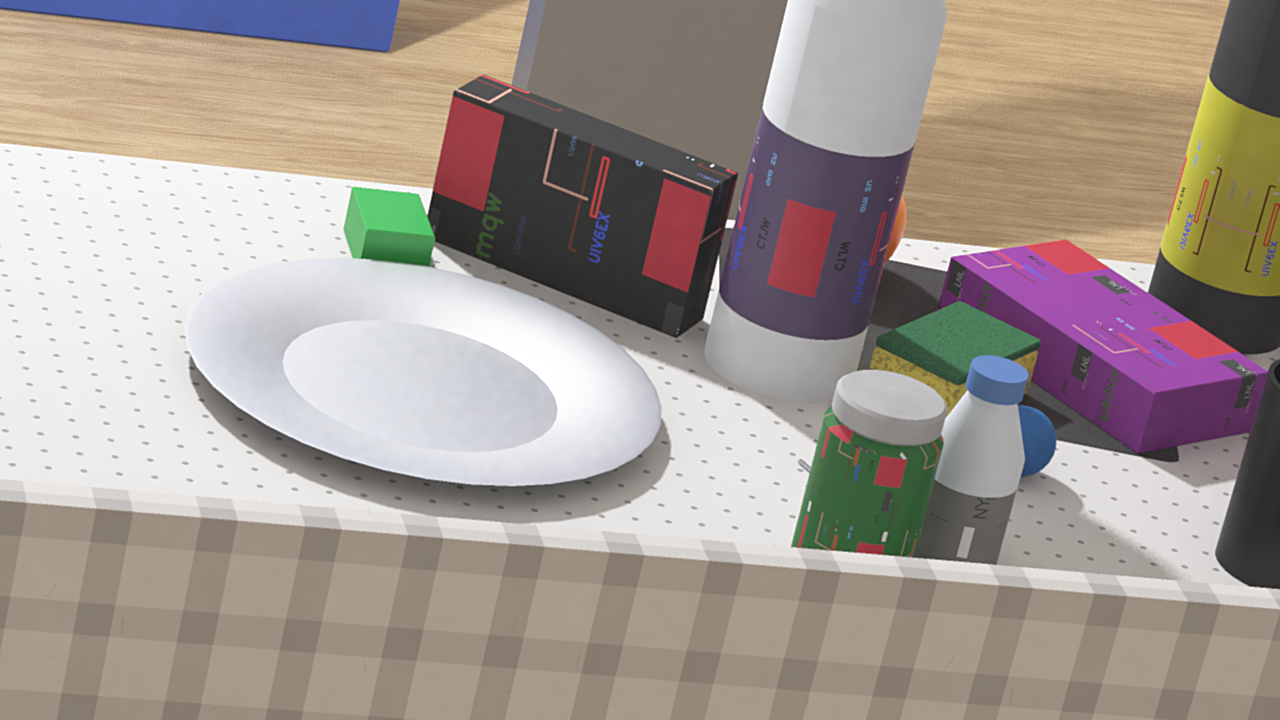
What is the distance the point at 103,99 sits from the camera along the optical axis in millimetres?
4823

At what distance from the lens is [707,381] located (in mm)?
2860

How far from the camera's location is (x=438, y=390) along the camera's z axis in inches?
108.94

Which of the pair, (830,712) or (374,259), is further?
(374,259)

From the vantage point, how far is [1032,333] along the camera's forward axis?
2.947m

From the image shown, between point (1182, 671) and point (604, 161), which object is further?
point (604, 161)

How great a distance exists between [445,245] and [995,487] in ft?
1.598

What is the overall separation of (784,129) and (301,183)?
0.338m

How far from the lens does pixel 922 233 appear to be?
16.247ft

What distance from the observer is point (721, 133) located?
4.734 metres

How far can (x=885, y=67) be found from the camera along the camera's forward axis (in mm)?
2773

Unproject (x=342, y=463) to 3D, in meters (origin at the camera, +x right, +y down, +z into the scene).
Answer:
(-0.158, 0.055, 2.673)

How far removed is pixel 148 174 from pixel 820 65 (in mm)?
429

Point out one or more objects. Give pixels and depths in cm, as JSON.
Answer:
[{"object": "box", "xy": [1111, 346], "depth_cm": 292.2}]

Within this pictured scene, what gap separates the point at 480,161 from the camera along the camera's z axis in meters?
2.922

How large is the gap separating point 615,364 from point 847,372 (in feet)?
0.461

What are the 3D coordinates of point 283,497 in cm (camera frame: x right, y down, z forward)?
(-18.6, 7.2, 262.4)

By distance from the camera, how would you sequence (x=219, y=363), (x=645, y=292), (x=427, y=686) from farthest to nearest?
(x=645, y=292) > (x=219, y=363) > (x=427, y=686)
